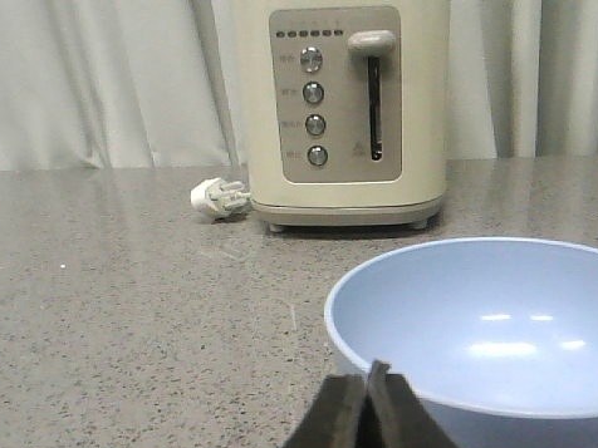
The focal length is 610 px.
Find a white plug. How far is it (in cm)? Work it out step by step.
Location: (219, 197)
Endpoints: (216, 177), (222, 218)
Apparent span = sqrt((222 - 216)^2 + (218 - 177)^2) = 41 px
Physical span ≈ 3.3 cm
Depth = focal length * physical span / apparent span = 610 * 3.3 / 41 = 49.1 cm
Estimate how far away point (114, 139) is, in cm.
68.6
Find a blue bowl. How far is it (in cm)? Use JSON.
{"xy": [525, 350], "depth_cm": 27.8}
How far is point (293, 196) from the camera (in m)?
0.437
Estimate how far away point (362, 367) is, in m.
0.191
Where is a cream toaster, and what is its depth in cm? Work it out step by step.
Location: (343, 113)
Endpoints: (244, 115), (445, 115)
Apparent span = 445 - 244 = 201 px
Physical span ≈ 13.9 cm
Depth = focal length * physical span / apparent span = 610 * 13.9 / 201 = 42.2 cm
